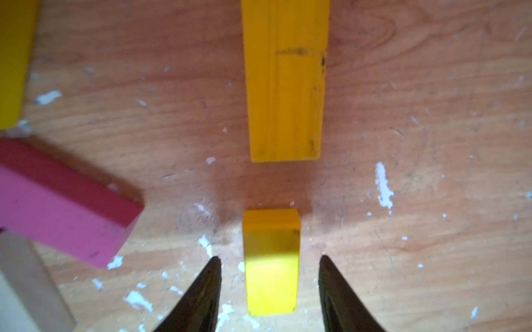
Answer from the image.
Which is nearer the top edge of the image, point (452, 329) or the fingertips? The fingertips.
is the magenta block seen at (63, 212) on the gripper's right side No.
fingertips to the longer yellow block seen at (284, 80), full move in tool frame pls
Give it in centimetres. 0.6 right, 8.2 up and 1.1 forward
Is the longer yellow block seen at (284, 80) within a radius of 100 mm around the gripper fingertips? Yes.
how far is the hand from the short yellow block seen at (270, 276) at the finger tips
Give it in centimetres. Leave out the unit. 0.5
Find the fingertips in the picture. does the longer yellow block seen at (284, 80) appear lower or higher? Higher.
